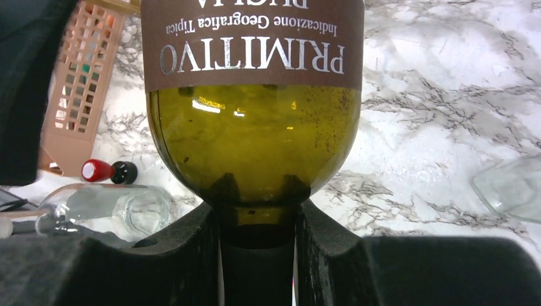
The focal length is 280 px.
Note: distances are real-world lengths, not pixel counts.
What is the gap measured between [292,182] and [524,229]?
36.5 centimetres

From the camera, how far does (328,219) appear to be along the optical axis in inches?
3.76

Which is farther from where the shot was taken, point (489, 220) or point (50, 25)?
point (489, 220)

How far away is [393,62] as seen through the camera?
37.1cm

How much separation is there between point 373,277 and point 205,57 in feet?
0.195

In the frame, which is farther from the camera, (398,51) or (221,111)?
(398,51)

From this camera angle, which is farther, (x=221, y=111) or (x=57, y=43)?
(x=57, y=43)

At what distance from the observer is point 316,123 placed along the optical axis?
0.245 ft

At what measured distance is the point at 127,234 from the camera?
41.8 centimetres

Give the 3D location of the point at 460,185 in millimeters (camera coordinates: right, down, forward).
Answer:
(227, 37, 330)

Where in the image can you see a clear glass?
[510,188]

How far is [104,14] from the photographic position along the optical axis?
487 mm

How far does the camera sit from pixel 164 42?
7.3 centimetres

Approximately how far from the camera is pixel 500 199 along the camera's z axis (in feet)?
1.037

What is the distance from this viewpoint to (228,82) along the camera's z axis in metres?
0.068

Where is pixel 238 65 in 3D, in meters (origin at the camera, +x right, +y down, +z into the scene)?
(-0.008, -0.022, 0.067)

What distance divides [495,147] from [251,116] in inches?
14.59

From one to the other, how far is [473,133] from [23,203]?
2.476 ft
